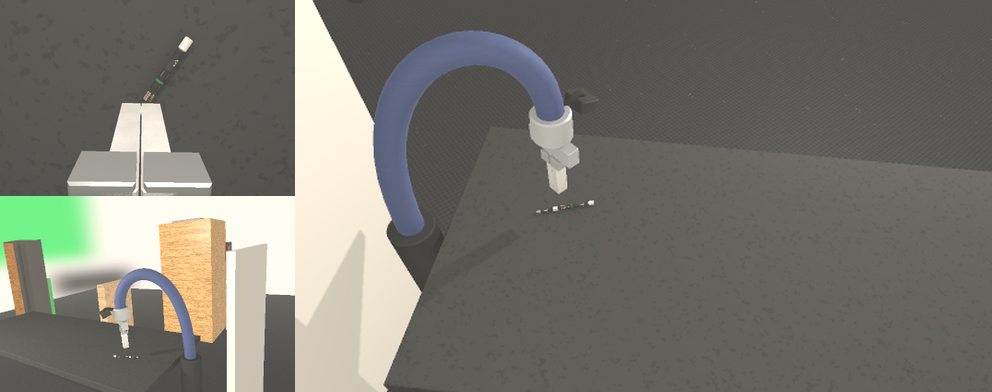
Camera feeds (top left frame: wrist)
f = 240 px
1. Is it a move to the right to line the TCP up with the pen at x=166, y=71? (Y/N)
Y.
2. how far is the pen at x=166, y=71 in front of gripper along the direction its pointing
48 mm.
